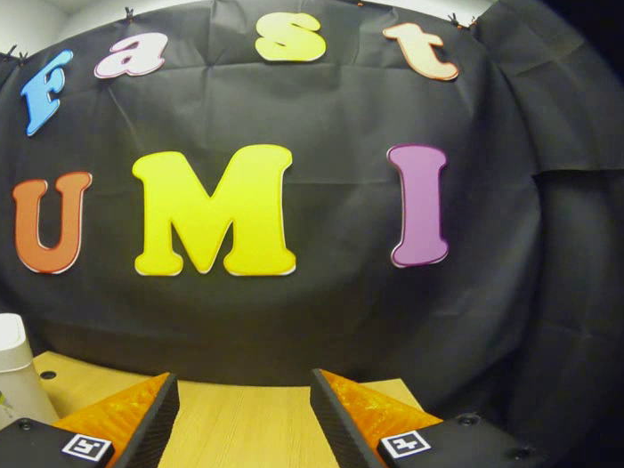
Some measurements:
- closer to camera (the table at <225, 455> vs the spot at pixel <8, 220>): table at <225, 455>
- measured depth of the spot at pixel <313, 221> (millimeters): 584
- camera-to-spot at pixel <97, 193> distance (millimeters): 530
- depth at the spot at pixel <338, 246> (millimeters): 585
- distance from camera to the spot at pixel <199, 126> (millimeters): 579
